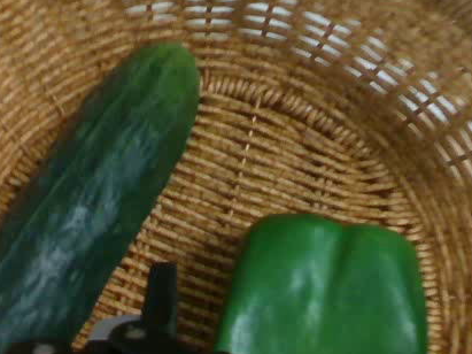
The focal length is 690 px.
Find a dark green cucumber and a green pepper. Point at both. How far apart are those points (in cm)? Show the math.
Dark green cucumber: pixel (76, 251), depth ≈ 21.8 cm
Green pepper: pixel (329, 302), depth ≈ 20.2 cm
Difference in the image plane ≈ 7.8 cm
Depth difference = 21.8 - 20.2 = 1.6 cm
Straight-line distance = sqrt(difference in the image plane^2 + depth difference^2) = sqrt(7.8^2 + 1.6^2) = 8.0 cm
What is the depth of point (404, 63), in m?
0.25
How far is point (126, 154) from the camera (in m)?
0.23
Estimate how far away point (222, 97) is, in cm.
27.2
